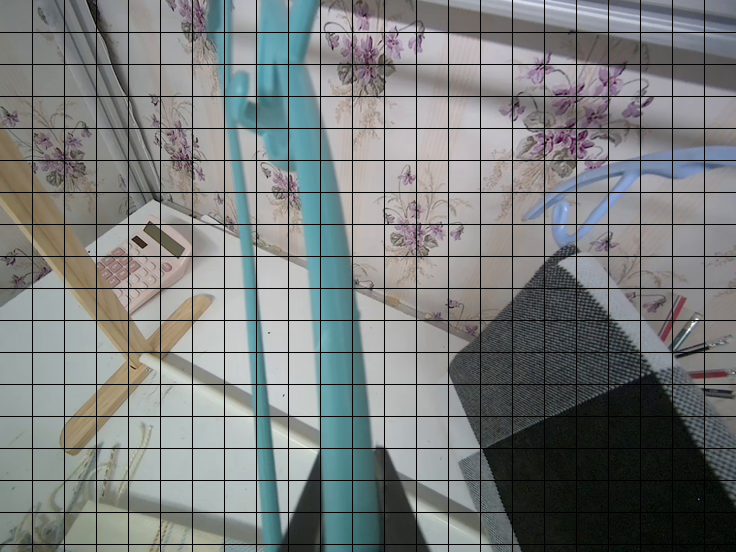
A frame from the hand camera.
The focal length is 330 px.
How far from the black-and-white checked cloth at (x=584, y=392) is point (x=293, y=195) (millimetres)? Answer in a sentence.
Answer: I get 437 mm.
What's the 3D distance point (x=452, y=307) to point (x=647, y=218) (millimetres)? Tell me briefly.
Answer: Roughly 245 mm.
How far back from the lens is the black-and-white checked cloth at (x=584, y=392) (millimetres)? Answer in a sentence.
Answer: The black-and-white checked cloth at (x=584, y=392) sits about 211 mm away.
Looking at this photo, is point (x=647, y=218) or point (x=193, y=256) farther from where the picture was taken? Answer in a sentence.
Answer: That's point (x=193, y=256).
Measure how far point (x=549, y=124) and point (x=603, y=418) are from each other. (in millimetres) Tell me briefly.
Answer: 257 mm or so.
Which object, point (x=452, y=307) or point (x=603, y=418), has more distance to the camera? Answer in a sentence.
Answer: Point (x=452, y=307) is further away.
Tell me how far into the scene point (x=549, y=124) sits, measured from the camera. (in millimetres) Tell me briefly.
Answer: Somewhere near 333 mm.
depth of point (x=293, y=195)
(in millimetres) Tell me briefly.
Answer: 514 mm, roughly.
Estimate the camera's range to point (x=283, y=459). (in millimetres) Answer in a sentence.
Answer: Its depth is about 363 mm.
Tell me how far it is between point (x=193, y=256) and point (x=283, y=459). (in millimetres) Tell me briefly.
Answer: Approximately 344 mm.
